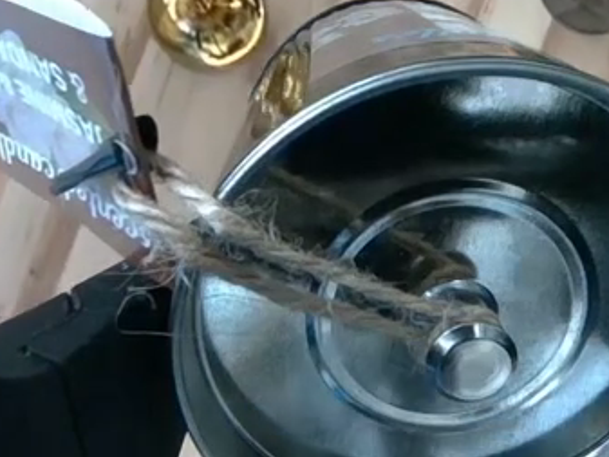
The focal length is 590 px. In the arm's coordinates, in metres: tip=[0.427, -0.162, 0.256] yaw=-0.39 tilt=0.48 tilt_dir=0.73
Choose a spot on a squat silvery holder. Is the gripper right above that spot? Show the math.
Squat silvery holder: at (468, 279)
Spot straight below the gripper: (435, 257)
Offset right in the picture ≈ -0.006 m (measured in the arm's xy plane; from this camera angle, the point appears right of the landing spot)
Offset up in the picture ≈ 0.001 m
Picture right, in the arm's axes = (cos(yaw), sin(yaw)) = (cos(-0.39), sin(-0.39)) = (0.925, -0.380)
Picture up, in the arm's axes = (-sin(yaw), cos(yaw)) = (0.380, 0.925)
Move = offset right × picture right + offset up × picture up = -0.006 × (0.925, -0.380) + 0.001 × (0.380, 0.925) = (-0.005, 0.003) m
Target = tip + move = (0.427, -0.162) + (-0.005, 0.003) = (0.422, -0.159) m
Distance to move = √((-0.005)² + 0.003²) = 0.006 m
Lined up (within 0.02 m)? 0.006 < 0.02, so yes
